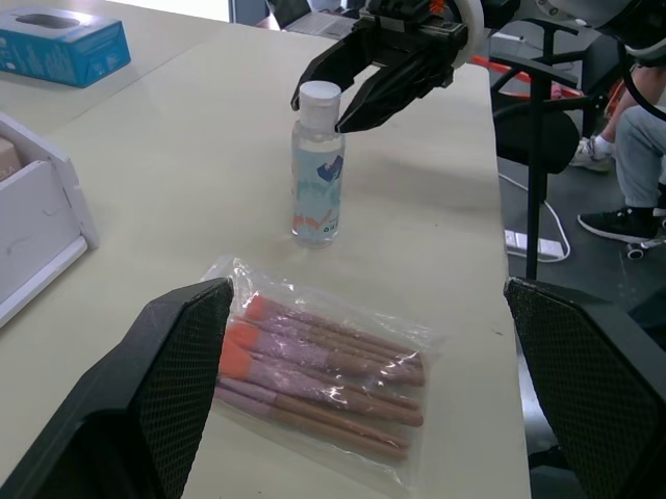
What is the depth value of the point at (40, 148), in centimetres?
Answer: 21.5 centimetres
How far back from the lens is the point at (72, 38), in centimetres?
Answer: 39.6 centimetres
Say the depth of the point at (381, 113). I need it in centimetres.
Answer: 24.4 centimetres
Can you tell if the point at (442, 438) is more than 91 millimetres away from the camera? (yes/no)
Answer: yes
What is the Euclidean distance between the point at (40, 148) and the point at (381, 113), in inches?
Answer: 7.4 inches
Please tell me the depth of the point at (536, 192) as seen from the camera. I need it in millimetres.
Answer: 879 millimetres
